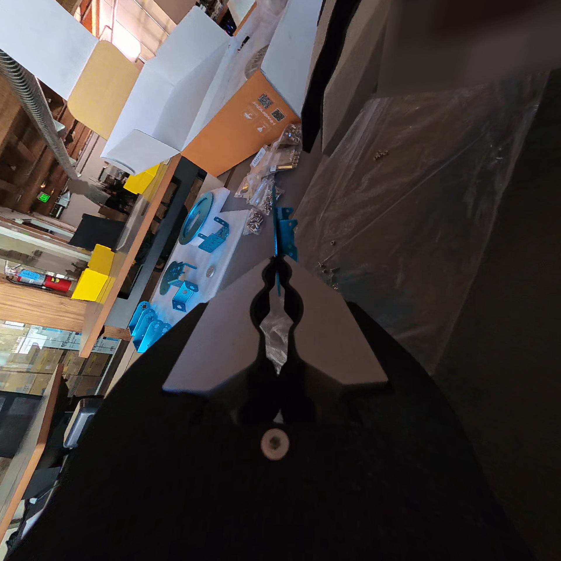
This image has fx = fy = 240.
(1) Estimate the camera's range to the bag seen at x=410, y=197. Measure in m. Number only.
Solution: 0.18
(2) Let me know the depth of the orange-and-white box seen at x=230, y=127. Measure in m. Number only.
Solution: 0.38
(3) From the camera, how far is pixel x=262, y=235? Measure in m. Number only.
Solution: 0.31
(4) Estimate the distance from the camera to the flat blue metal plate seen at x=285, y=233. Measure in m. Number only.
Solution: 0.14
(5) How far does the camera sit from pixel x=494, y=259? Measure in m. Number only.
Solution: 0.13
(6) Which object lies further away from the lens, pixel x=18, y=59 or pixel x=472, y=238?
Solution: pixel x=18, y=59
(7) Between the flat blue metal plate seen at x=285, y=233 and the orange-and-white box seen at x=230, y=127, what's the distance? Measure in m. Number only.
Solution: 0.33
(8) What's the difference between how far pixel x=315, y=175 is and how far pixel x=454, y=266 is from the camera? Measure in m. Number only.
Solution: 0.13
